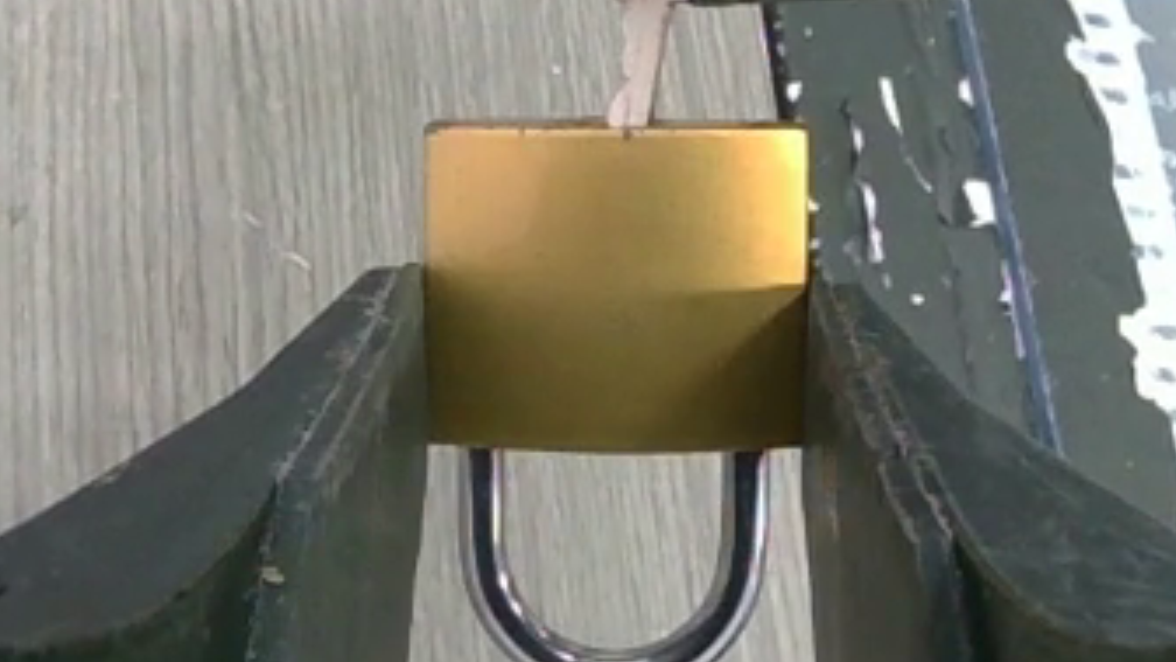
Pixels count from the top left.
Question: How wide is the gold padlock where the fingers would close on it?
a. 0.059 m b. 0.099 m c. 0.021 m d. 0.035 m
Answer: d. 0.035 m

Question: I want to know how far the gold padlock is from the camera.
a. 0.069 m b. 0.142 m c. 0.292 m d. 0.601 m
Answer: b. 0.142 m

